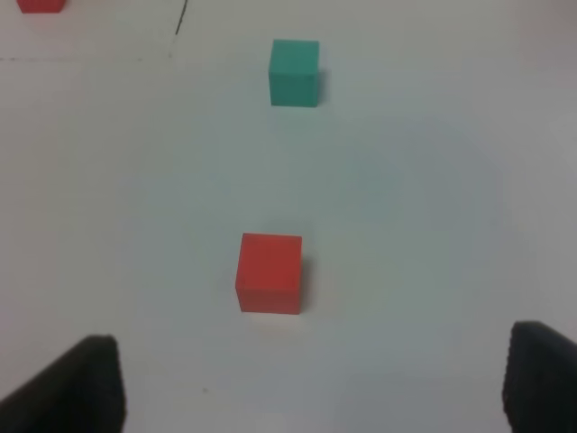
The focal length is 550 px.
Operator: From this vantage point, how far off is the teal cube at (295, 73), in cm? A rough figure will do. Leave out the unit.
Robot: 46
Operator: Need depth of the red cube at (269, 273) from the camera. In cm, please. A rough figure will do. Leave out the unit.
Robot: 35
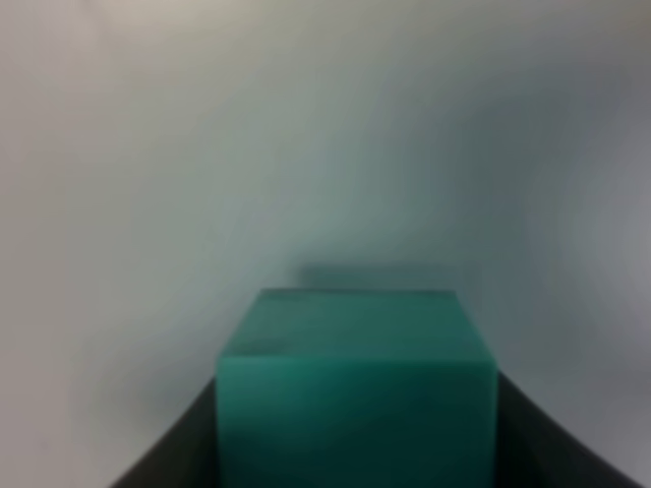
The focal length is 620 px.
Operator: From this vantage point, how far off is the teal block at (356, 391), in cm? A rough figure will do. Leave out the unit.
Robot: 9
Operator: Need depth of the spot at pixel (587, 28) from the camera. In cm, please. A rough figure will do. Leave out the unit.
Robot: 14
